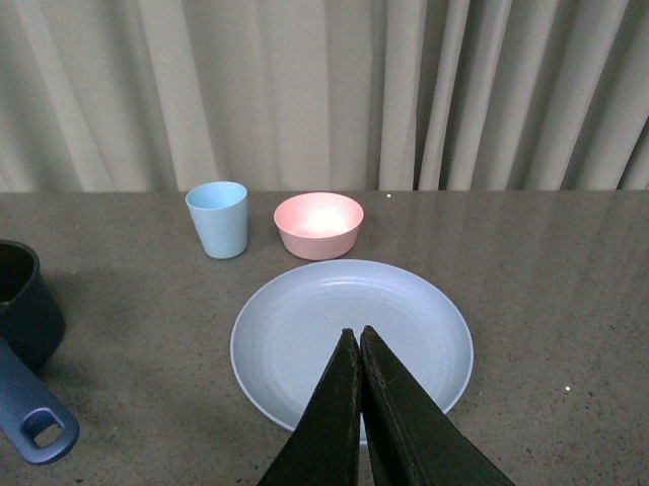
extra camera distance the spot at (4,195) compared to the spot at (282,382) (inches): 13
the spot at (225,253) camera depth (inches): 21
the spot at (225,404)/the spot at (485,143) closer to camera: spot at (225,404)
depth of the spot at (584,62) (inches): 23
